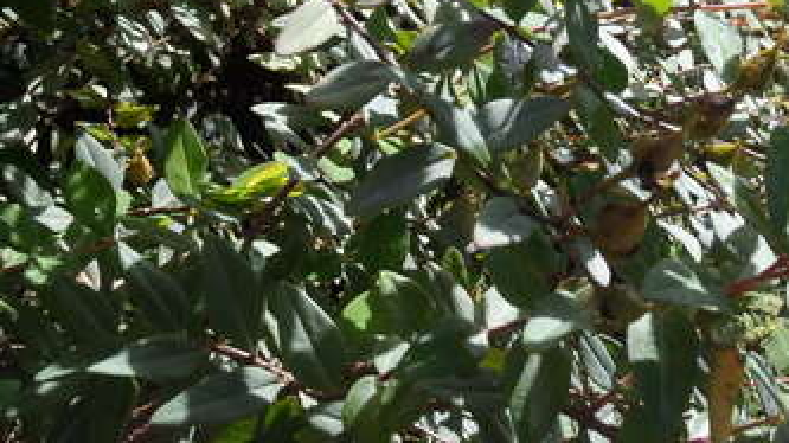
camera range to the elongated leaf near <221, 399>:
49.8 cm
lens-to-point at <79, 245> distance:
55.8 cm
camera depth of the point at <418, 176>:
50.1 cm
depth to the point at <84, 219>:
56.1 cm
